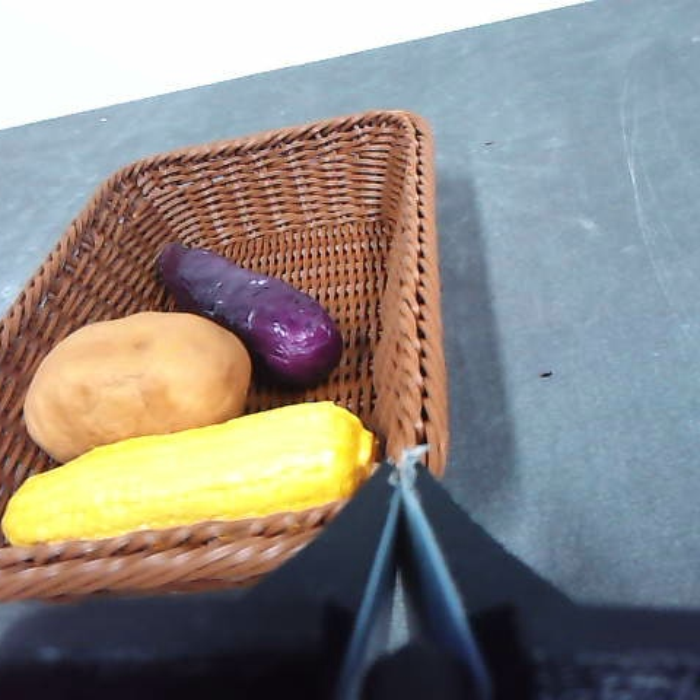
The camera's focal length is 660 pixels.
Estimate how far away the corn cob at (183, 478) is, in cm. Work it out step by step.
Real span ≈ 12.9 cm
Edge pixels: (4, 512), (373, 444)
Apparent span = √((373 - 4)² + (512 - 444)²) = 375 px
Depth = focal length × real span / apparent span = 660 × 12.9 / 375 = 22.7 cm
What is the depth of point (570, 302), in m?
0.324
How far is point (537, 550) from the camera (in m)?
0.230
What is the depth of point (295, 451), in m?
0.215
